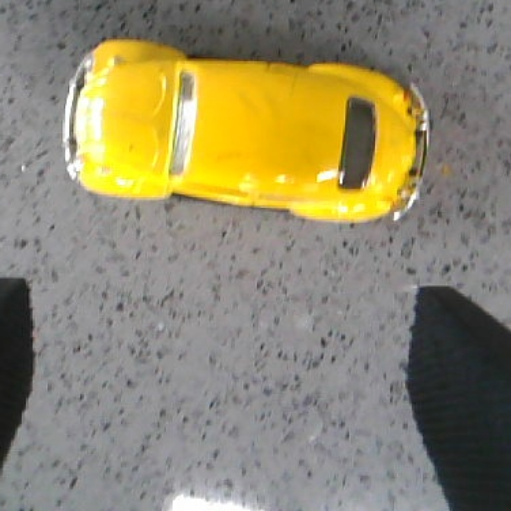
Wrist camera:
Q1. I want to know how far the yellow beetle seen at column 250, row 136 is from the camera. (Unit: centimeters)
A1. 18.3cm, roughly.

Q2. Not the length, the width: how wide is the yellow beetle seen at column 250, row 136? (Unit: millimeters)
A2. Somewhere near 41mm.

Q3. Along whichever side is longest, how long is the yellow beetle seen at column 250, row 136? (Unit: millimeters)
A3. Around 110mm, longest side.

